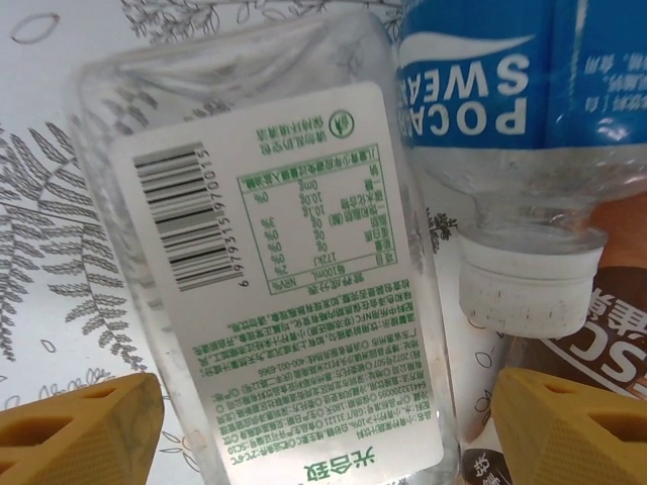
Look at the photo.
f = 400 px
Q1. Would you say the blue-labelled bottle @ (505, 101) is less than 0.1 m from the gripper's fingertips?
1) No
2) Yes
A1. 2)

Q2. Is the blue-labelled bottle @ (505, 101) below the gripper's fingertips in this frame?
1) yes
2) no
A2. 2)

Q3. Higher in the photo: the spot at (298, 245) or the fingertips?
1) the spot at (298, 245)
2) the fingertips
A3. 1)

